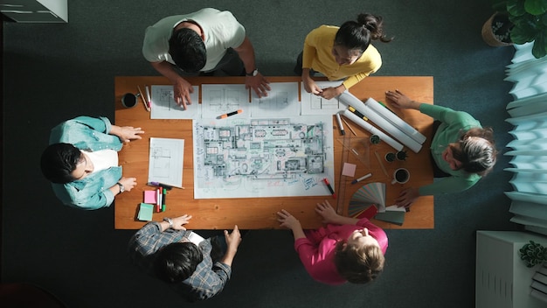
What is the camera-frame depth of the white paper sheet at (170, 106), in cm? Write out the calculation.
Edges: (150, 106), (200, 106)
Physical size across the view ≈ 27.4 cm
Size in pixels = 200 − 150 = 50 px
Focal length ≈ 350 px
Depth = focal length × physical size ÷ size in pixels = 350 × 27.4 ÷ 50 = 191.8 cm
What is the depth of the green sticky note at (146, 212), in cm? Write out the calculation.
Edges: (146, 203), (143, 221)
Physical size across the view ≈ 9.8 cm
Size in pixels = √((146 − 143)² + (221 − 203)²) = 18 px
Depth = focal length × physical size ÷ size in pixels = 350 × 9.8 ÷ 18 = 190.6 cm
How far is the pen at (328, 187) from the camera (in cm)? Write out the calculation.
Edges: (324, 178), (335, 197)
Physical size across the view ≈ 12.4 cm
Size in pixels = √((335 − 324)² + (197 − 178)²) = 22 px
Depth = focal length × physical size ÷ size in pixels = 350 × 12.4 ÷ 22 = 197.3 cm
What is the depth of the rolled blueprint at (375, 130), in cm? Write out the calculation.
Edges: (343, 110), (403, 149)
Physical size across the view ≈ 39.6 cm
Size in pixels = √((403 − 343)² + (149 − 110)²) = 72 px
Depth = focal length × physical size ÷ size in pixels = 350 × 39.6 ÷ 72 = 192.5 cm
